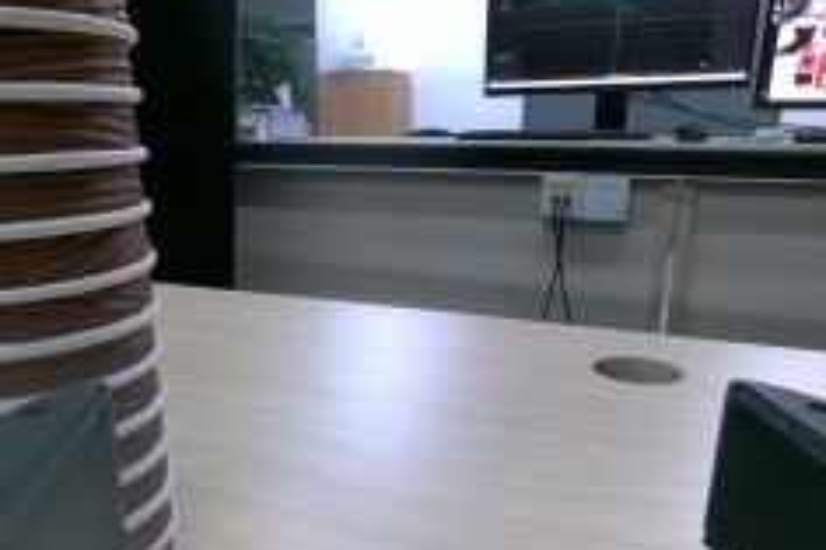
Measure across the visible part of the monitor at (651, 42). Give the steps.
Real size ≈ 56.9 cm
Edges: (488, 42), (750, 42)
Apparent size = 750 − 488 = 262 px
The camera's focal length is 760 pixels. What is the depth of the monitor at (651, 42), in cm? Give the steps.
Depth = focal length × real size ÷ apparent size = 760 × 56.9 ÷ 262 = 165.1 cm
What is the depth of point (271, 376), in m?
0.424
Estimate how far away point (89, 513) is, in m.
0.094
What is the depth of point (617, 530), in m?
0.263
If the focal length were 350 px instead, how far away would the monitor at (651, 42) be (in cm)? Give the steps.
Depth = focal length × real size ÷ apparent size = 350 × 56.9 ÷ 262 = 76.0 cm
